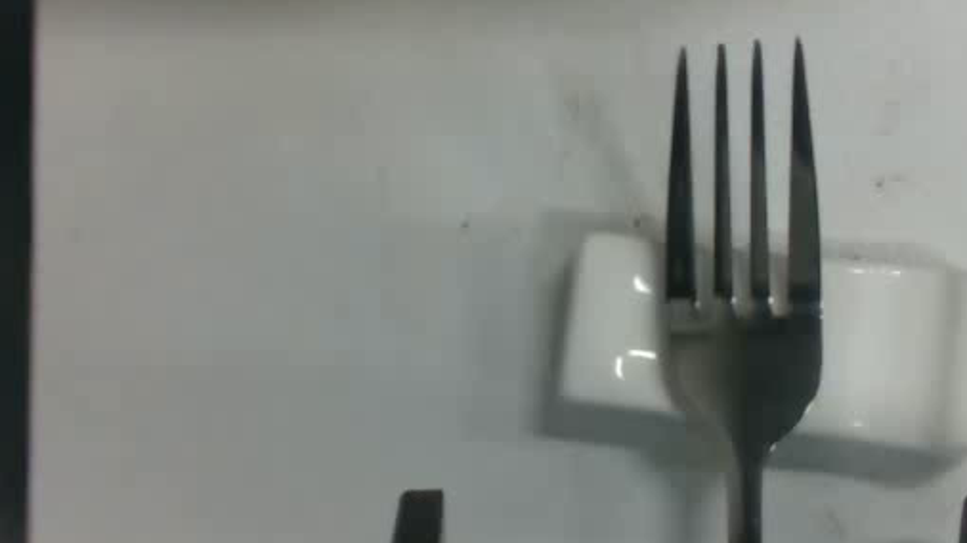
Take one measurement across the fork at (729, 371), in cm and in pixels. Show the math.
Physical span ≈ 2.6 cm
Endpoints: (671, 371), (820, 371)
Span in pixels = 820 - 671 = 149 px
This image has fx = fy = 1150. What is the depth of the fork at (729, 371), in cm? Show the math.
Depth = focal length * physical span / span in pixels = 1150 * 2.6 / 149 = 20.1 cm
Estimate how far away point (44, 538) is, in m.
0.244
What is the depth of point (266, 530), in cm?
23.4
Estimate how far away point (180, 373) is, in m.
0.240
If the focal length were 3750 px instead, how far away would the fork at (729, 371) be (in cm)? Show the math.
Depth = focal length * physical span / span in pixels = 3750 * 2.6 / 149 = 65.4 cm
